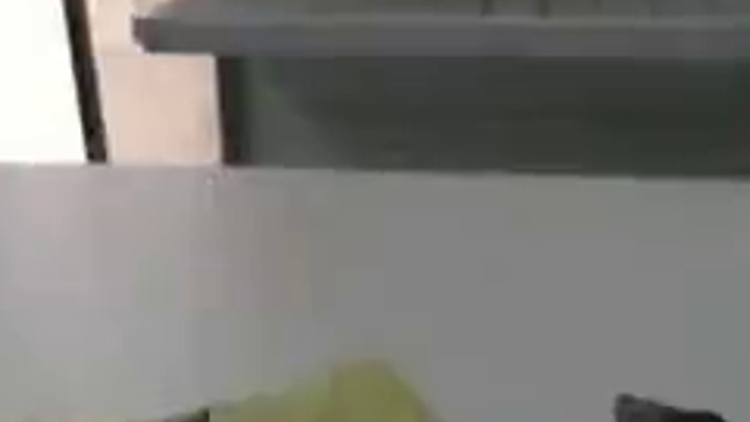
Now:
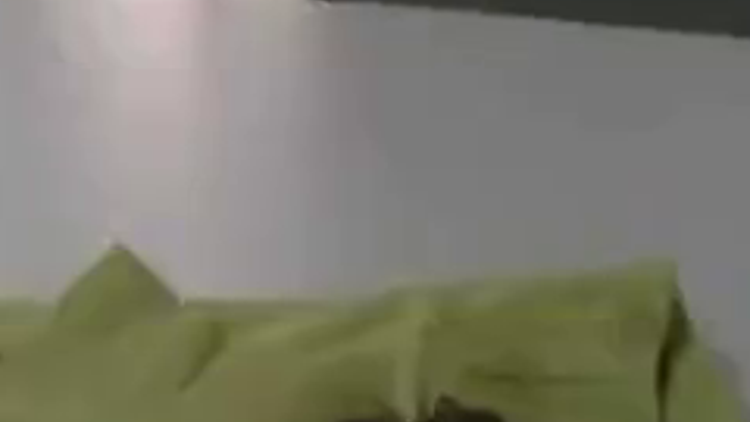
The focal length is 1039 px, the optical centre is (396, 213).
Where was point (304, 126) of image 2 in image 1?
[115, 384]
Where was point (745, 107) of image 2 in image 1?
[666, 293]
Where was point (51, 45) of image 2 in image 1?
out of view
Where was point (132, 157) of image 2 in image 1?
out of view
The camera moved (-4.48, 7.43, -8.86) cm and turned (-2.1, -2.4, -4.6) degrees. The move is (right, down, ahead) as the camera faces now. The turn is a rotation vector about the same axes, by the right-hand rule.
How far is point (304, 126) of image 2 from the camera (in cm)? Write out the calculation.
Same point in image 1: (115, 384)
Lens distortion: small
Corrected for the turn = (115, 384) rotated by (2.1, 2.4, 4.6) degrees = (151, 323)
Disparity in y = 323 - 126 = 197 px
Pixels from centre = 323 - 213 = 110 px
Depth = (focal length × move down - pixels from centre × move ahead) / disparity = (1039 × 7.43 - 110 × (-8.86)) / 197 = (7719.77 - (-974.6)) / 197 = 8694.37 / 197 = 44.1 cm
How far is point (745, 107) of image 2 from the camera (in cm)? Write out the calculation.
Same point in image 1: (666, 293)
Lens distortion: small
Corrected for the turn = (666, 293) rotated by (2.1, 2.4, 4.6) degrees = (706, 279)
Disparity in y = 279 - 107 = 172 px
Pixels from centre = 279 - 213 = 66 px
Depth = (focal length × move down - pixels from centre × move ahead) / disparity = (1039 × 7.43 - 66 × (-8.86)) / 172 = (7719.77 - (-584.76)) / 172 = 8304.53 / 172 = 48.3 cm
